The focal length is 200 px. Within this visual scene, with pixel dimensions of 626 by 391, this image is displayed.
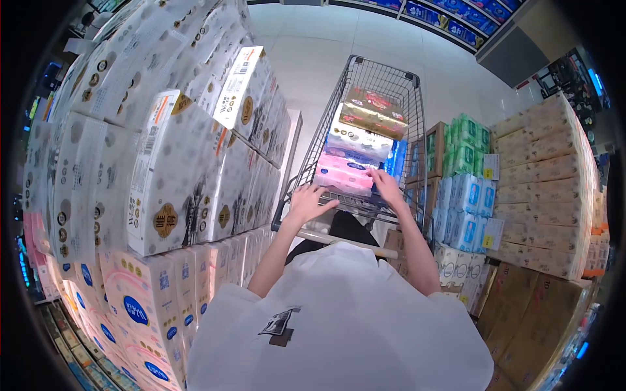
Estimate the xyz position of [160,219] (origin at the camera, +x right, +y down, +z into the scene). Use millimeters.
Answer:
(-323, 42, 316)

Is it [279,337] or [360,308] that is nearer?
[279,337]

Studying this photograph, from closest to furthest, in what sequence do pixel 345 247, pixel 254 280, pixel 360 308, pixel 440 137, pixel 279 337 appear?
pixel 279 337 < pixel 360 308 < pixel 254 280 < pixel 345 247 < pixel 440 137

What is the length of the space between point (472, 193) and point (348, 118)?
65.8 centimetres

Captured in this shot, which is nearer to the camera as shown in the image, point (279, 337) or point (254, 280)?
point (279, 337)

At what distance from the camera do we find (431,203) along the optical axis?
1027mm

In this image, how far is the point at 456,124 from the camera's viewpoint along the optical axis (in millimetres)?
879

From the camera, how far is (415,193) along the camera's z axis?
1.294 meters

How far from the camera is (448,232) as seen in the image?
81.7cm

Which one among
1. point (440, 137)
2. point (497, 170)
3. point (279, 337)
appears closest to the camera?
point (279, 337)

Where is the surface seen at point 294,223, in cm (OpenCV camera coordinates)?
(-6.1, 6.2, 51.2)

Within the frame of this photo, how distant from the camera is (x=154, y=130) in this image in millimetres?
277

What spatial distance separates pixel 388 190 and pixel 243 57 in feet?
2.194

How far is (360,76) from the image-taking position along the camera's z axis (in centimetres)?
90.0

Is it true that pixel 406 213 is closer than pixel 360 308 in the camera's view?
No

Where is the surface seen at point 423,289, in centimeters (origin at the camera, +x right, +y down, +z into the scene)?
(24.9, 21.3, 38.8)

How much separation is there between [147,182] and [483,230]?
1.211 m

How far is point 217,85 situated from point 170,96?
0.286m

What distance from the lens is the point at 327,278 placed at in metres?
0.391

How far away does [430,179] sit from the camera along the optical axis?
1067 millimetres

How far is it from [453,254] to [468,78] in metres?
2.183

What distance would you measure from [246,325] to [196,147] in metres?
0.387

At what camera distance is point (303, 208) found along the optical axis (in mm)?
539
